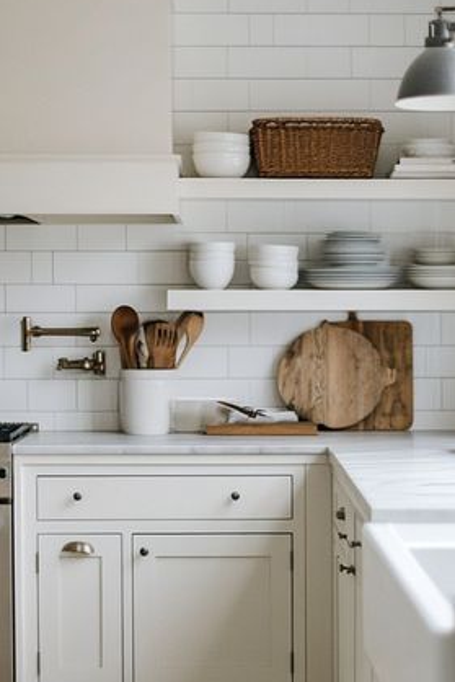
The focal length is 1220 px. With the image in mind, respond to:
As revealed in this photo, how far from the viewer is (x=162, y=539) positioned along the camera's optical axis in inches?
159

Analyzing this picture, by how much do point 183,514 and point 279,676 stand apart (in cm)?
63

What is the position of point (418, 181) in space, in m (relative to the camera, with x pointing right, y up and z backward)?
(0.67, 0.56, -4.30)

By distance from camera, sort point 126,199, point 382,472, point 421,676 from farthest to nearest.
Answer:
point 126,199 > point 382,472 > point 421,676

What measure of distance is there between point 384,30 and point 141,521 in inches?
79.3

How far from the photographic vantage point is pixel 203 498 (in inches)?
159

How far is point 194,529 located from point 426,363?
45.3 inches

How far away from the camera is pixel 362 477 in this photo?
11.0 feet

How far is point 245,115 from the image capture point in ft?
15.0

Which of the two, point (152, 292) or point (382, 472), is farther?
point (152, 292)

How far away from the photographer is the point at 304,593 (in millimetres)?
4037

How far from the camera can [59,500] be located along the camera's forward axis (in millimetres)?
4053

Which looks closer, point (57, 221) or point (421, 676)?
point (421, 676)

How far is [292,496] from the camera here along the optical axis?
4.02m

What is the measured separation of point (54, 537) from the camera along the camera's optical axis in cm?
405

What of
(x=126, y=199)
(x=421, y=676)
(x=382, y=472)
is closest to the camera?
(x=421, y=676)

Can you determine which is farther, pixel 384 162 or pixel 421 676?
pixel 384 162

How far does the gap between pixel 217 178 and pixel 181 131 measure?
0.36 m

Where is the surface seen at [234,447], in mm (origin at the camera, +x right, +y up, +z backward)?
(22, -350, -4002)

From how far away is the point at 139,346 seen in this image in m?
4.42

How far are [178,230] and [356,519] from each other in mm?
1674

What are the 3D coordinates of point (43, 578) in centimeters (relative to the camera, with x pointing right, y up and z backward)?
(-61, -79, -405)

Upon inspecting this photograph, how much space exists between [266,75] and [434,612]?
10.1 ft
